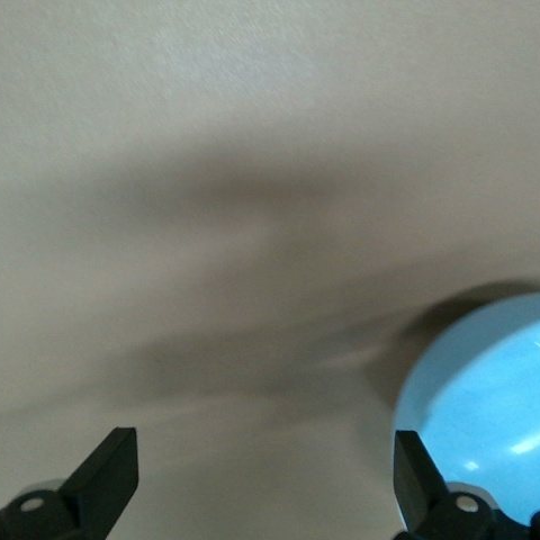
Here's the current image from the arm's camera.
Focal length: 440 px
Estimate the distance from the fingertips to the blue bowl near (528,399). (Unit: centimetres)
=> Approximately 13.1 cm
